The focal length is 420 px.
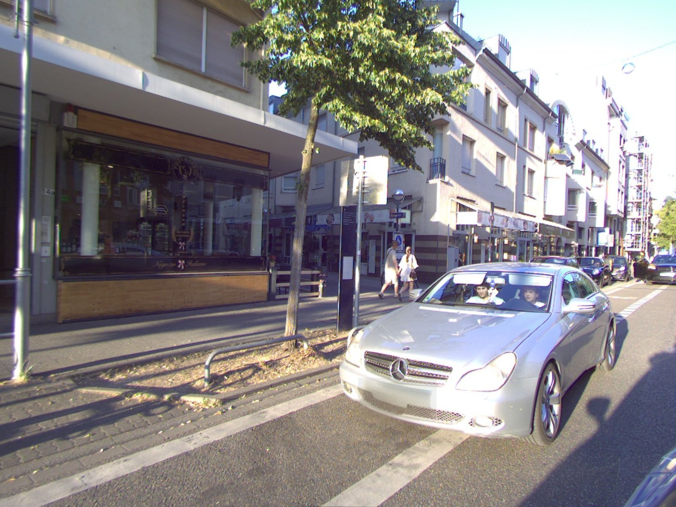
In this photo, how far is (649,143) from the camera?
58.1 metres

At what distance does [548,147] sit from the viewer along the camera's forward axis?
1104 inches

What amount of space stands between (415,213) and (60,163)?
549 inches

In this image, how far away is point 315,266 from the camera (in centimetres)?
1218

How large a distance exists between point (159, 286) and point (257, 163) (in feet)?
12.0

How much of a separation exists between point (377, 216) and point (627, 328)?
1130 centimetres

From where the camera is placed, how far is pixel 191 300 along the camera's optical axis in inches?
353

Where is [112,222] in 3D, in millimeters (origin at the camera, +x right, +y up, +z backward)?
(-10664, 1400, -19909)

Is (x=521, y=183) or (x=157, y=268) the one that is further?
(x=521, y=183)

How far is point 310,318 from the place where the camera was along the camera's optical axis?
29.0ft

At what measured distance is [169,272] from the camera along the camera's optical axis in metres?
8.62

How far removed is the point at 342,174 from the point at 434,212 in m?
11.0

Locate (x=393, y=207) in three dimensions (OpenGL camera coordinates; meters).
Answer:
(2.34, 1.88, -17.73)

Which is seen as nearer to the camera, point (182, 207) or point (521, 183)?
point (182, 207)

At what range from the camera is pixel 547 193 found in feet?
93.3

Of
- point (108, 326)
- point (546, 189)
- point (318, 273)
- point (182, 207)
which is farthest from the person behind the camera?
point (546, 189)

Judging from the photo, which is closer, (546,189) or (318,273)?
(318,273)

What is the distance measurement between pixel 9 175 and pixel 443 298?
9110 mm

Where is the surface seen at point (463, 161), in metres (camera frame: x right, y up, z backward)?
(5.61, 3.96, -18.80)

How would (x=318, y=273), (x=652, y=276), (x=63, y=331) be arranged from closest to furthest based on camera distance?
1. (x=63, y=331)
2. (x=318, y=273)
3. (x=652, y=276)

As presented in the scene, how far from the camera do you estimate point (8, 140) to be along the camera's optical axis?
27.3 ft

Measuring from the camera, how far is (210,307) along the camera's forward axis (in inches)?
362

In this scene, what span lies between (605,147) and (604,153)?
62 centimetres
